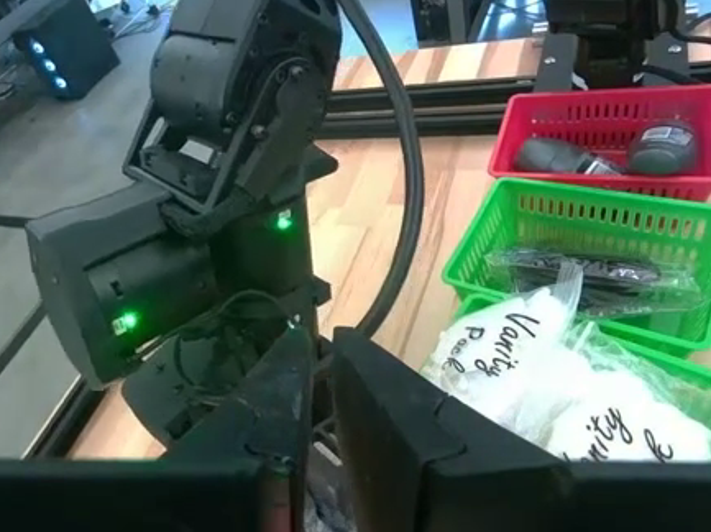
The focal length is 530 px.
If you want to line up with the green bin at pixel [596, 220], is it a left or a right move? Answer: right
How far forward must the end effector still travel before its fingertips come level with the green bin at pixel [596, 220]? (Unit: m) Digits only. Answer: 0.27
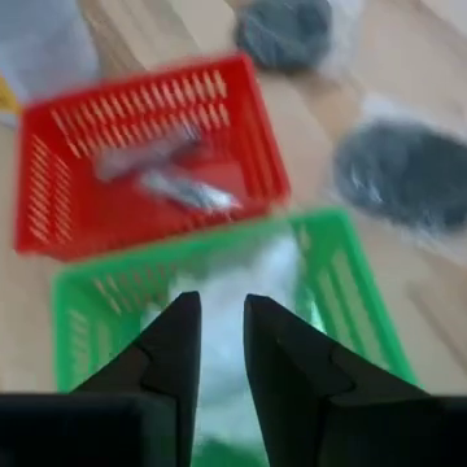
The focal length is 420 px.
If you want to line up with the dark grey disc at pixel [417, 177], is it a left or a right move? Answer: right
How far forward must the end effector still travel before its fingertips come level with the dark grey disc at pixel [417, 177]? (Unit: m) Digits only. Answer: 0.16
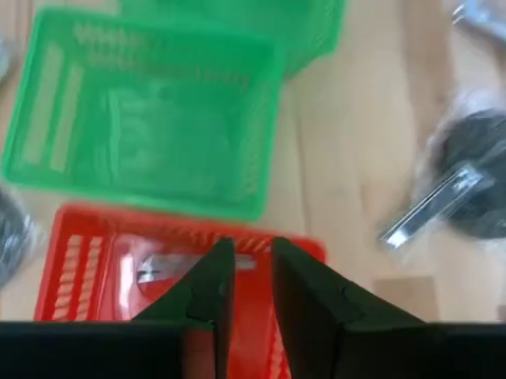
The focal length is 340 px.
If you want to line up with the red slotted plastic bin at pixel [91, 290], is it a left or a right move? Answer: left
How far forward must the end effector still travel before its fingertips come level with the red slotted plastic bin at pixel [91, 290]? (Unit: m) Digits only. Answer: 0.10
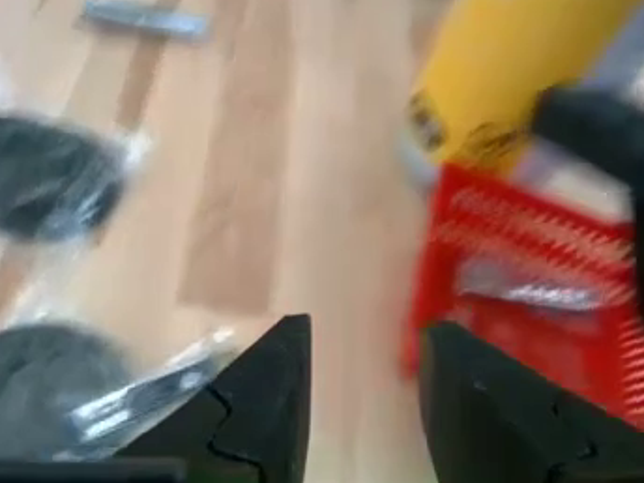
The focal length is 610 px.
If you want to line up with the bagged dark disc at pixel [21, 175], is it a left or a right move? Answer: left
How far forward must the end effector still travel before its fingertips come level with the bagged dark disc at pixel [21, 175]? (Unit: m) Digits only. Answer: 0.21
